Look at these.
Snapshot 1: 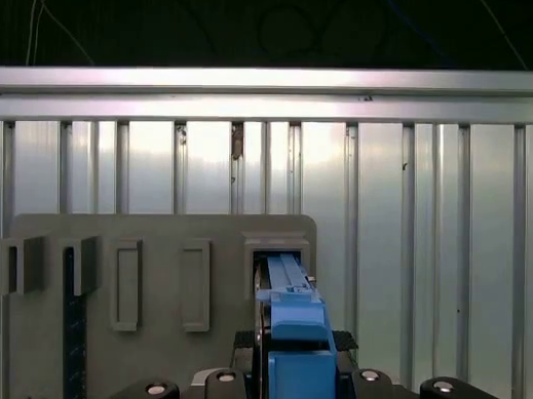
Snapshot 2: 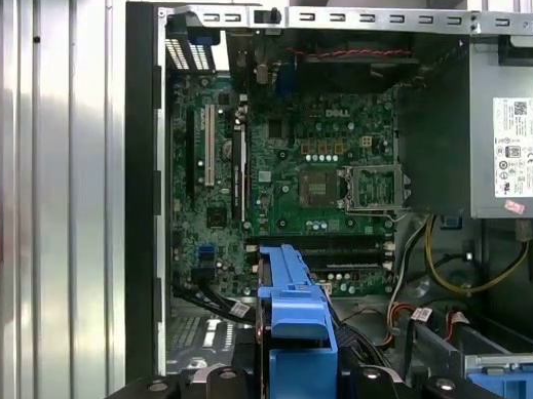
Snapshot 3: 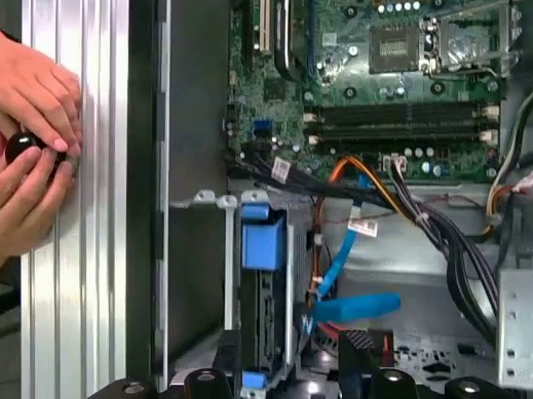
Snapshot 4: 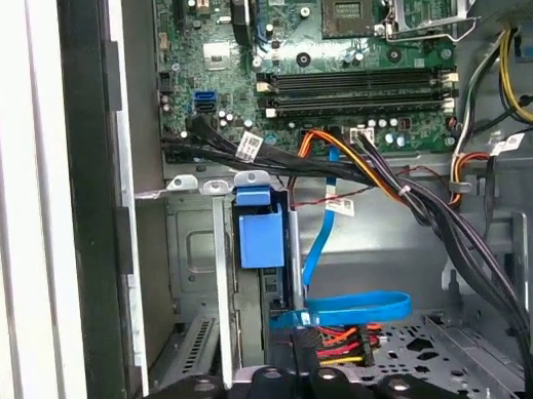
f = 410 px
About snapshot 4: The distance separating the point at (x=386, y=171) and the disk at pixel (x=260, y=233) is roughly 13 cm.
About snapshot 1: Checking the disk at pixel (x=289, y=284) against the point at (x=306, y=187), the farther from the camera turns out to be the point at (x=306, y=187).
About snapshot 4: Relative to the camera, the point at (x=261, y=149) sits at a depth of 27 cm.
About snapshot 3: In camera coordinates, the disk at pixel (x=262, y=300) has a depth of 26 cm.
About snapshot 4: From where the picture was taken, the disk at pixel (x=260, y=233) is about 20 cm away.
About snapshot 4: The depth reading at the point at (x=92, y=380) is 19 cm.
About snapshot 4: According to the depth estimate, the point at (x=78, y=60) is 18 cm from the camera.
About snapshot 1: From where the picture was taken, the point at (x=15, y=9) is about 111 cm away.
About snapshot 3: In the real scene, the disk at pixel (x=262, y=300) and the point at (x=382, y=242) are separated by 17 cm, point to point.
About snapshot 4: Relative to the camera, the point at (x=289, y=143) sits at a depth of 34 cm.
